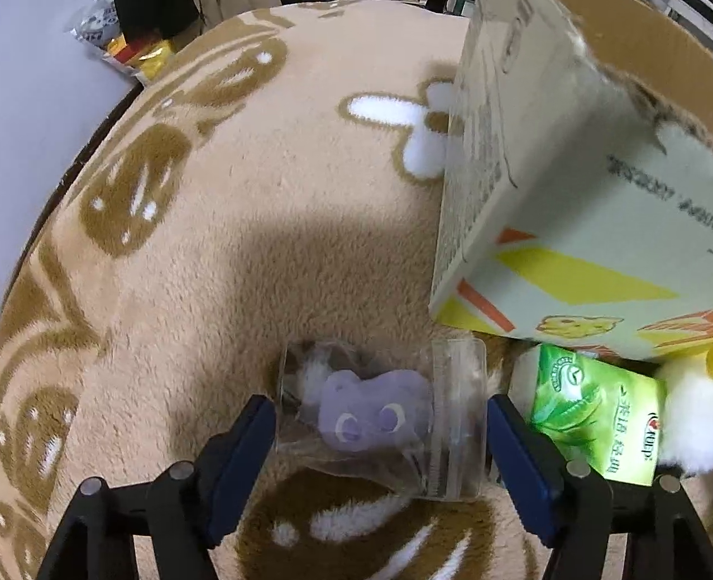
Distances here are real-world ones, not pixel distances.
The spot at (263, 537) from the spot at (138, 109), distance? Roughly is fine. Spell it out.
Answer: thirty-four centimetres
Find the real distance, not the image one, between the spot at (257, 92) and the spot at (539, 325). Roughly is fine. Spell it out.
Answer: twenty-two centimetres
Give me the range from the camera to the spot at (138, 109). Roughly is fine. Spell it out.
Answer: twenty-four centimetres
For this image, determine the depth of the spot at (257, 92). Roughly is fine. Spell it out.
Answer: twenty centimetres
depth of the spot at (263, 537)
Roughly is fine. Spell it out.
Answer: eleven centimetres
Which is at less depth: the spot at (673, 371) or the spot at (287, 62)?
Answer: the spot at (673, 371)
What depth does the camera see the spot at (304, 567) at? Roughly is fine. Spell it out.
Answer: ten centimetres
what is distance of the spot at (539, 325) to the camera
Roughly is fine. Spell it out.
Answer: eleven centimetres
